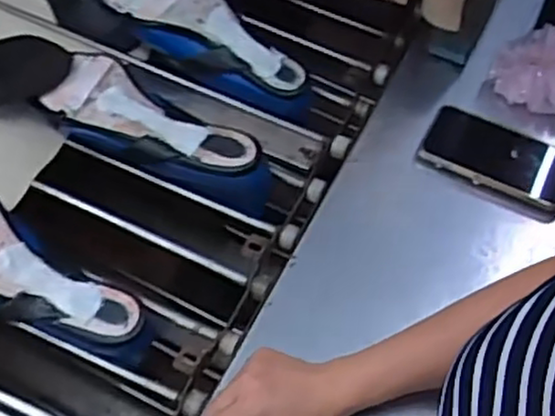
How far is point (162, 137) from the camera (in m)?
0.700
